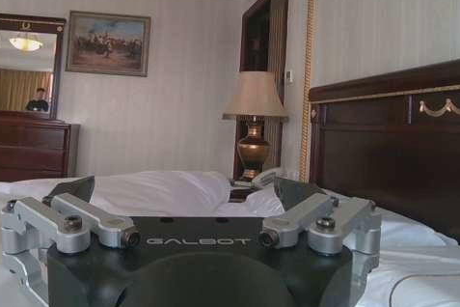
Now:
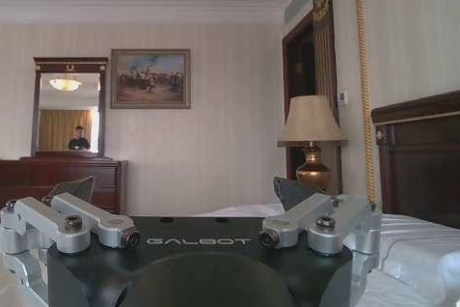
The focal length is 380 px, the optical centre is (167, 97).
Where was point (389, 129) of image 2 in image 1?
[322, 108]
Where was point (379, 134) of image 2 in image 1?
[313, 112]
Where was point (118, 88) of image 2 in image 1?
[74, 51]
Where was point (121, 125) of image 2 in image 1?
[75, 89]
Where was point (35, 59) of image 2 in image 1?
out of view
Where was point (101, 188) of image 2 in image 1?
[50, 150]
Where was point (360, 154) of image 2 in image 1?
[297, 131]
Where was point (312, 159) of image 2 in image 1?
[254, 133]
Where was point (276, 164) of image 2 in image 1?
[225, 137]
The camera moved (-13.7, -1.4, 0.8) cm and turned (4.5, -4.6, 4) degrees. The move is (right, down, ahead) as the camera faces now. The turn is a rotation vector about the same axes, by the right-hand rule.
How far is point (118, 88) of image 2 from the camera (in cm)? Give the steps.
Same point in image 1: (74, 51)
Lens distortion: small
Corrected for the turn = (74, 51) rotated by (-4.5, 4.6, -4) degrees = (104, 87)
Shift in x = 104 - 118 = -14 px
Pixels from centre = 104 - 167 = -63 px
Depth = (focal length * move right - pixels from centre * move ahead) / shift = (380 * (-13.7) - (-63) * 0.8) / (-14) = (-5206 - (-50.4)) / (-14) = -5155.6 / (-14) = 368.3 cm
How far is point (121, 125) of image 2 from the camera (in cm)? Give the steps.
Same point in image 1: (75, 89)
Lens distortion: small
Corrected for the turn = (75, 89) rotated by (-4.5, 4.6, -4) degrees = (107, 124)
Shift in x = 107 - 121 = -14 px
Pixels from centre = 107 - 167 = -60 px
Depth = (focal length * move right - pixels from centre * move ahead) / shift = (380 * (-13.7) - (-60) * 0.8) / (-14) = (-5206 - (-48)) / (-14) = -5158 / (-14) = 368.4 cm
